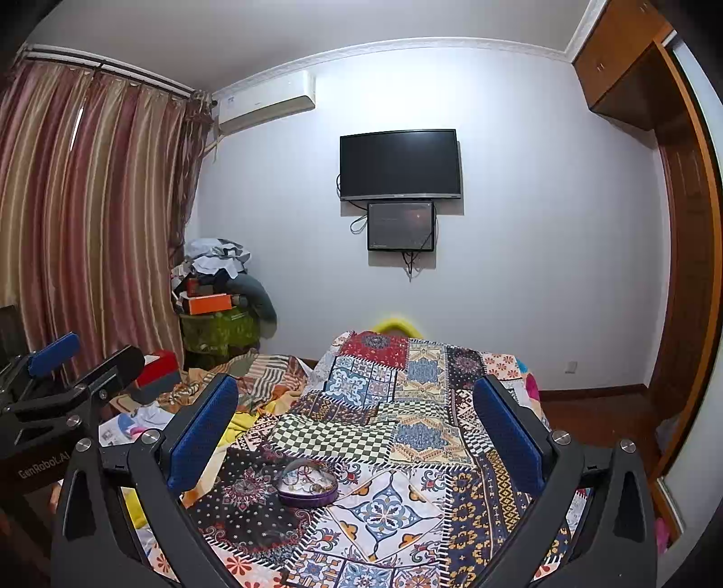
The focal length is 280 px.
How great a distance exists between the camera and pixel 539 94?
3.832 feet

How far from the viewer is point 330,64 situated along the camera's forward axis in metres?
1.554

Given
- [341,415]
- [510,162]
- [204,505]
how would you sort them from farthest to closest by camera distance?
[510,162]
[341,415]
[204,505]

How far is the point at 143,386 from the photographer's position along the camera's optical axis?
3.187 feet

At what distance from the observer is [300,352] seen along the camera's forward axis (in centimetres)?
199.2

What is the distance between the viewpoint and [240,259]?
179.4 cm

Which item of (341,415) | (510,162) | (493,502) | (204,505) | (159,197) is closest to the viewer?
(493,502)

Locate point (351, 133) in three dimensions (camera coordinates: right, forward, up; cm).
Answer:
(-0.1, 161.4, 108.8)

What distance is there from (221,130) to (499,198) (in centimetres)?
220.5

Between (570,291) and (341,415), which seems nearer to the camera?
(341,415)

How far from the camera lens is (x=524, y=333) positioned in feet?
4.916

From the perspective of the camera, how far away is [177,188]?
1795 millimetres

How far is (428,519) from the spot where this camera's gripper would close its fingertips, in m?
0.382

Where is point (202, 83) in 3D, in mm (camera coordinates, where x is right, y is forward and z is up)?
(-1307, 1628, 1878)

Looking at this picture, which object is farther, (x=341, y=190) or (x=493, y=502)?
(x=341, y=190)

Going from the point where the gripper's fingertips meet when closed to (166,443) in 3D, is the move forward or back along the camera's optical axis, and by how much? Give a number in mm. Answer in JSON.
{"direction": "back", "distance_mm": 63}

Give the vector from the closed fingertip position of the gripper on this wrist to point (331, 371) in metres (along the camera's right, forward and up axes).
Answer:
(-0.067, 0.754, -0.197)

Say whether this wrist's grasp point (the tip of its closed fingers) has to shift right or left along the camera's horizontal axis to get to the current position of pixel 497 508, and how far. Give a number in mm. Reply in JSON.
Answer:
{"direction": "right", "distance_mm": 212}

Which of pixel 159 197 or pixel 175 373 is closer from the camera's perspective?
pixel 175 373

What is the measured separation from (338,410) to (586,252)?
1712 millimetres

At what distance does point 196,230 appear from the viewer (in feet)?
6.895

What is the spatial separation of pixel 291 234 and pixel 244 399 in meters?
1.197

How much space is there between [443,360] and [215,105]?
2692 millimetres

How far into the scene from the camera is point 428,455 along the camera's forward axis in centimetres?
46.5

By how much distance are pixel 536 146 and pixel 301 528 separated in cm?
202.7

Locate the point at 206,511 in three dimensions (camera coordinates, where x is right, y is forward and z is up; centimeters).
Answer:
(-24.2, 31.6, -35.4)

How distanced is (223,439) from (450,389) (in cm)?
67.5
